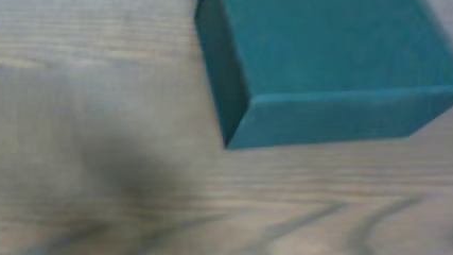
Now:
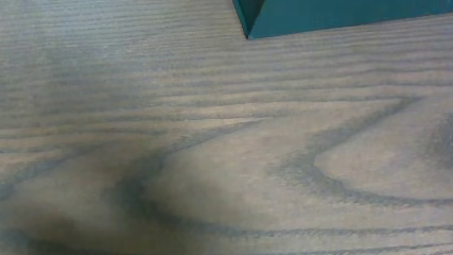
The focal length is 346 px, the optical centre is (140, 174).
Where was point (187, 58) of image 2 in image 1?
[180, 162]
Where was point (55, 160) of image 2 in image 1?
[81, 232]
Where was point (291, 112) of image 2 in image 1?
[252, 208]
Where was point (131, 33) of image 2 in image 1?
[141, 139]
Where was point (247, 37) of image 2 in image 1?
[226, 148]
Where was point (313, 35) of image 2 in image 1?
[274, 150]
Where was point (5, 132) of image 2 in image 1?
[47, 208]
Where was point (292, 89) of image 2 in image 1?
[254, 191]
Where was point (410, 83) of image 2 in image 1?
[341, 192]
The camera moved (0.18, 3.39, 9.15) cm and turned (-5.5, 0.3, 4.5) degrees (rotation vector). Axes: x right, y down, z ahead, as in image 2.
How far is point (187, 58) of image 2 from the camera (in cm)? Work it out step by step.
In image 1: (180, 162)
Lens distortion: small
Corrected for the turn = (180, 162) rotated by (5.5, -0.3, -4.5) degrees = (176, 126)
Parallax in y = 126 − 58 = 68 px
Pixels from centre = 126 − 174 = -48 px
Depth = (focal length × move down − pixels from centre × move ahead) ÷ parallax = (346 × 3.39 − (-48) × 9.15) ÷ 68 = (1172.94 − (-439.2)) ÷ 68 = 1612.14 ÷ 68 = 23.7 cm
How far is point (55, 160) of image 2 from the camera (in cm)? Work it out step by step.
In image 1: (81, 232)
Lens distortion: small
Corrected for the turn = (81, 232) rotated by (5.5, -0.3, -4.5) degrees = (83, 203)
Parallax in y = 203 − 160 = 43 px
Pixels from centre = 203 − 174 = 29 px
Depth = (focal length × move down − pixels from centre × move ahead) ÷ parallax = (346 × 3.39 − 29 × 9.15) ÷ 43 = (1172.94 − 265.35) ÷ 43 = 907.59 ÷ 43 = 21.1 cm
